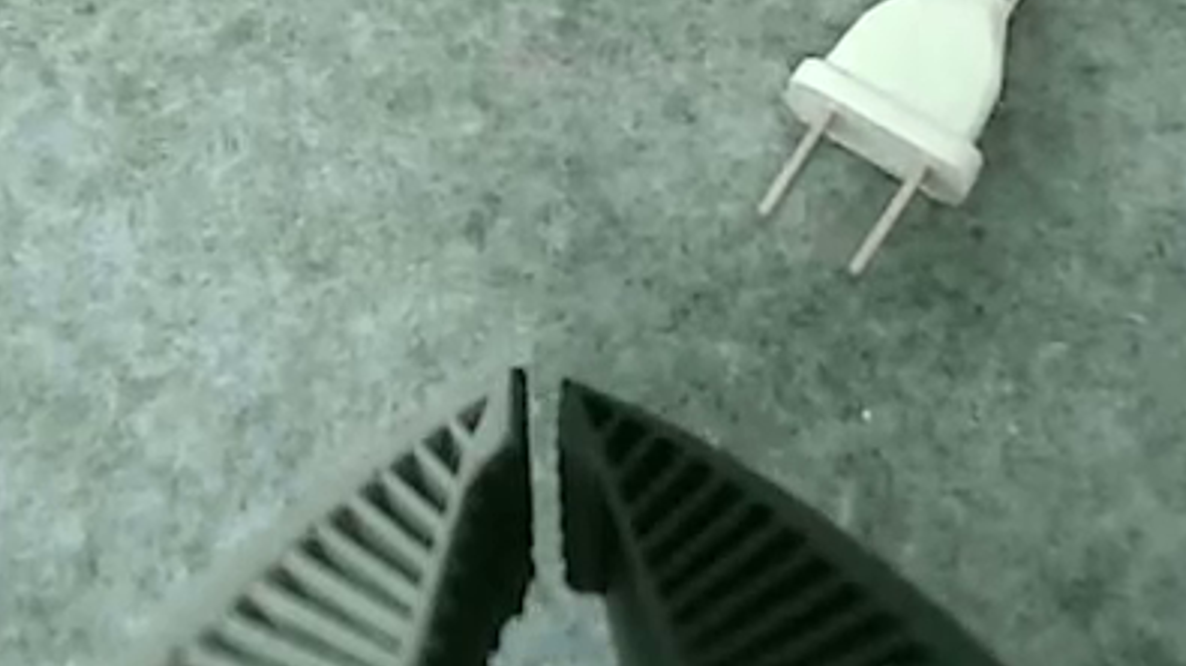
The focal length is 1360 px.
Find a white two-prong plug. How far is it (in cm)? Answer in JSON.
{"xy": [908, 85], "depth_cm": 14.6}
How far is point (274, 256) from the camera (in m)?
0.158
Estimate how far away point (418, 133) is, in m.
0.160
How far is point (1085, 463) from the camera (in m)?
0.147
